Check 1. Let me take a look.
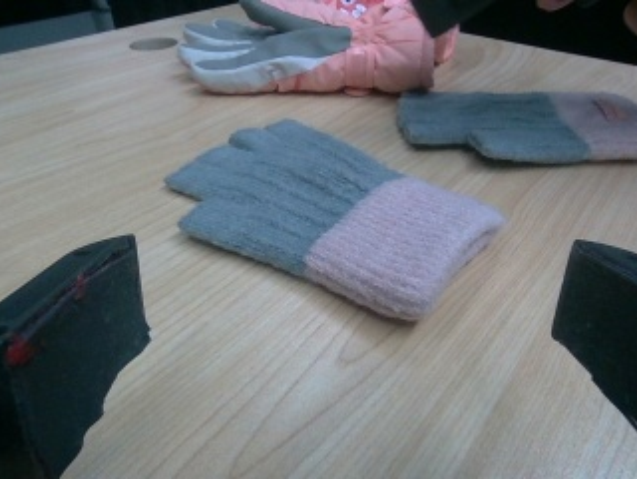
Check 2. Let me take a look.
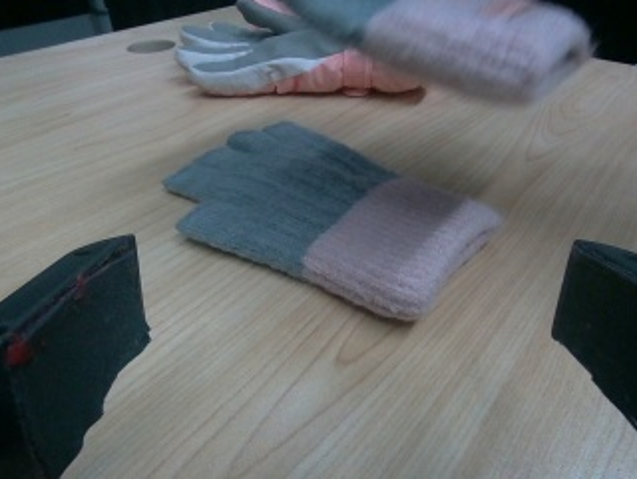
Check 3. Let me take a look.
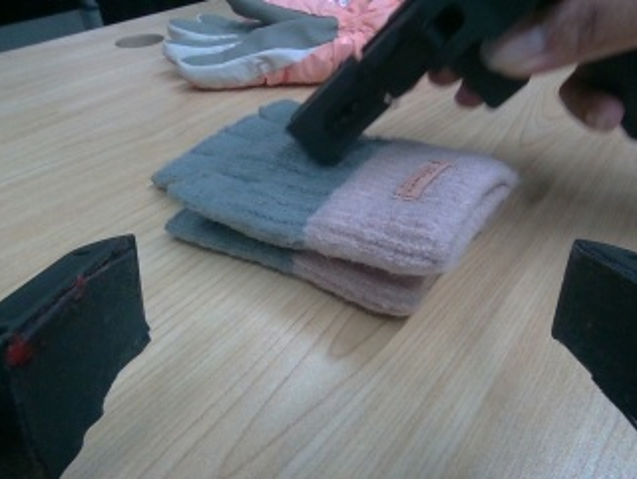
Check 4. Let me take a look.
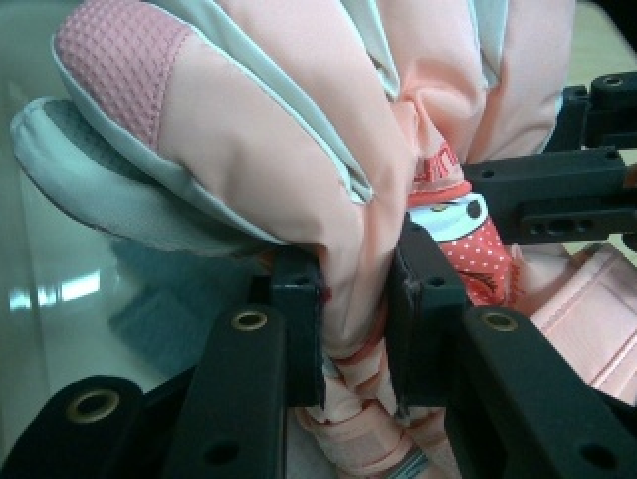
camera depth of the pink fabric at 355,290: 9 centimetres
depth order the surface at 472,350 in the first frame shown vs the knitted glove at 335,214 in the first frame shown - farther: The knitted glove at 335,214 in the first frame shown
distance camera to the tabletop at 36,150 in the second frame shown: 27 centimetres
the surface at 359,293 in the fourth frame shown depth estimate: 9 centimetres
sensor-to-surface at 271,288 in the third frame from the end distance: 18 centimetres
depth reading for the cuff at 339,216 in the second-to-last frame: 16 centimetres
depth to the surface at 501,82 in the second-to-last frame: 16 centimetres
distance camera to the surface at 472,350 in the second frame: 16 centimetres
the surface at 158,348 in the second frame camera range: 15 centimetres
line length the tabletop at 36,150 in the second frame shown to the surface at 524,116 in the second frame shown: 33 centimetres
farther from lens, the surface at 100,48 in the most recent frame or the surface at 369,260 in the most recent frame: The surface at 369,260 in the most recent frame
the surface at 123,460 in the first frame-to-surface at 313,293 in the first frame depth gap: 5 centimetres
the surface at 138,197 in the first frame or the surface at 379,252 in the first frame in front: The surface at 379,252 in the first frame
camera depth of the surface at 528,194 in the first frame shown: 23 centimetres
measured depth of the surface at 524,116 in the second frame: 31 centimetres
